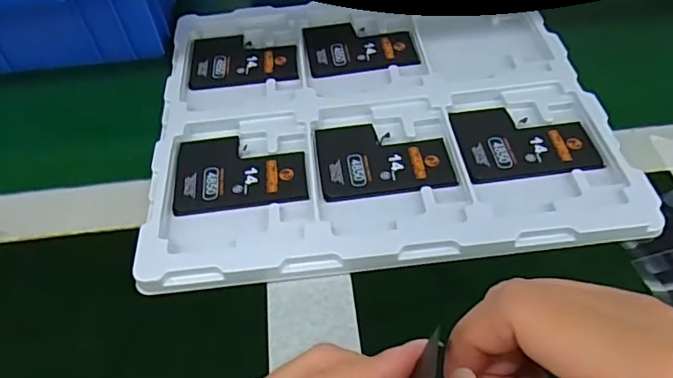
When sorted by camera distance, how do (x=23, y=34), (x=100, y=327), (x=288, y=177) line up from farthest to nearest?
(x=23, y=34) → (x=288, y=177) → (x=100, y=327)

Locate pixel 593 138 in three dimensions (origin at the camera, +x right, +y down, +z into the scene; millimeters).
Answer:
(181, -36, 365)

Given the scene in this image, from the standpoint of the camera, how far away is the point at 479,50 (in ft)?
1.451

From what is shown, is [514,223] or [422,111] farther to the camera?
[422,111]

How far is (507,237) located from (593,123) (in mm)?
126

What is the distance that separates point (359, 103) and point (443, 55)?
94 mm

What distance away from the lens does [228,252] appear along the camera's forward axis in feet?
1.053

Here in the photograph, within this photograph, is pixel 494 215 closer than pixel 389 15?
Yes

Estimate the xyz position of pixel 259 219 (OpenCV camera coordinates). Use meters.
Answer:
(-0.051, 0.020, 0.341)

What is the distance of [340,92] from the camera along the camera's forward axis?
1.356ft

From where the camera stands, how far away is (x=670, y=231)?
1.057 ft

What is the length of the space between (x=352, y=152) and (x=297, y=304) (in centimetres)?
12.2

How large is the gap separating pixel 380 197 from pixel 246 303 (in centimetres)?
11.1

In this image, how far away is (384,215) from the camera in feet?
1.096

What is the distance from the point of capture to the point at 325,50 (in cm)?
45.6

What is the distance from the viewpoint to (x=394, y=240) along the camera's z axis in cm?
31.6

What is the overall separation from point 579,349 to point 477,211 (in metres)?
0.191

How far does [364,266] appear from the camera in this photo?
312 mm

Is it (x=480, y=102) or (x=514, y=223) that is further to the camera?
(x=480, y=102)

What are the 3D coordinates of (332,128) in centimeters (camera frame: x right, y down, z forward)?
(-0.3, -4.6, 39.3)

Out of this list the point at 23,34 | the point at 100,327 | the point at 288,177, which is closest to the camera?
the point at 100,327

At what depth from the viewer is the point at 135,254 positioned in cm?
31.9
